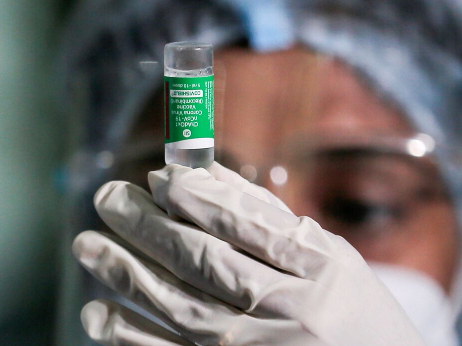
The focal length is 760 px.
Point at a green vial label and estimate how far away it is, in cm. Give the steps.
Pixel: (189, 111)
Edges: (186, 77), (192, 149)
Size in pixels = sqrt((192 - 186)^2 + (149 - 77)^2) = 72 px
True size ≈ 2.6 cm
Distance = focal length * true size / size in pixels = 760 * 2.6 / 72 = 27.4 cm
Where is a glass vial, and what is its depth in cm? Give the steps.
Pixel: (188, 103)
Edges: (187, 41), (189, 166)
Size in pixels = sqrt((189 - 187)^2 + (166 - 41)^2) = 125 px
True size ≈ 4.4 cm
Distance = focal length * true size / size in pixels = 760 * 4.4 / 125 = 26.8 cm
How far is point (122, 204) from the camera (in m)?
0.283
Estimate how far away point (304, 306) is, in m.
0.267
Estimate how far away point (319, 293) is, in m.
0.269
